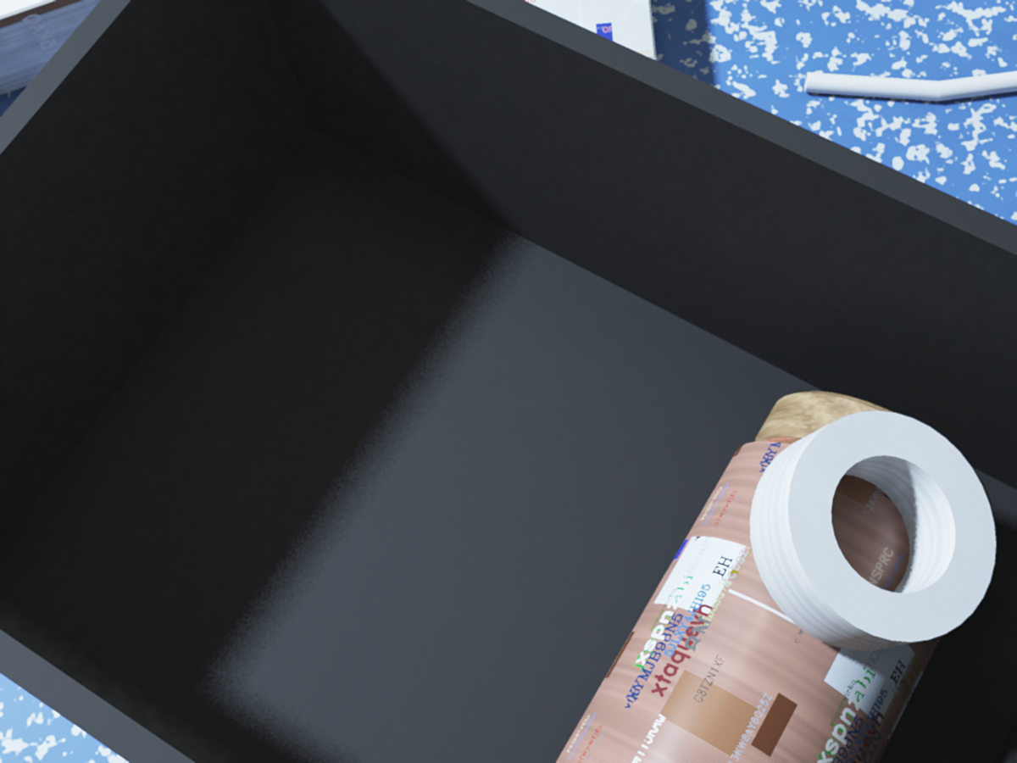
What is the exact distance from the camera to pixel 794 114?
0.451 meters

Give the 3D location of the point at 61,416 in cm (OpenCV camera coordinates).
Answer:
(-13.8, 1.1, 40.4)

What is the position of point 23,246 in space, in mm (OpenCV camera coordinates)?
(-129, -36, 348)

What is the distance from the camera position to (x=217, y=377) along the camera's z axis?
0.425m

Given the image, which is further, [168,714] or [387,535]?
[387,535]

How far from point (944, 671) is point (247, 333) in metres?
0.239

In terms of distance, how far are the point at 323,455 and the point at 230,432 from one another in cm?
3.2

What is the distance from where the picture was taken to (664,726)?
0.309 metres

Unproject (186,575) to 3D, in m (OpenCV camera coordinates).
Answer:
(-0.098, 0.059, 0.401)

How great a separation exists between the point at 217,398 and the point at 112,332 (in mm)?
39

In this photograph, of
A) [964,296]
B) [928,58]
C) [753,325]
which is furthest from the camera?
[928,58]

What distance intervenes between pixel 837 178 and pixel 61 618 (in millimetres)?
261

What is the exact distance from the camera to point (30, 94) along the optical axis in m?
0.330

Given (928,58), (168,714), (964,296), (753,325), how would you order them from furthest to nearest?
(928,58)
(753,325)
(168,714)
(964,296)

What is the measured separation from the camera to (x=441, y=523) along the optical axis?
1.317 ft

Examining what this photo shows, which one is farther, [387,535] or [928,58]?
[928,58]

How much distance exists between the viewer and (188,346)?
431mm

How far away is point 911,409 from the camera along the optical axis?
0.386m

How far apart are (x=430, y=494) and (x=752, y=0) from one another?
215 millimetres

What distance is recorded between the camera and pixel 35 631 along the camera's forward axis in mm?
346

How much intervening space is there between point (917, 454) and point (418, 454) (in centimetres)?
16.2

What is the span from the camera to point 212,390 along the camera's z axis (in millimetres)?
424

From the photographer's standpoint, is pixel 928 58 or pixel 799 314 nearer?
pixel 799 314
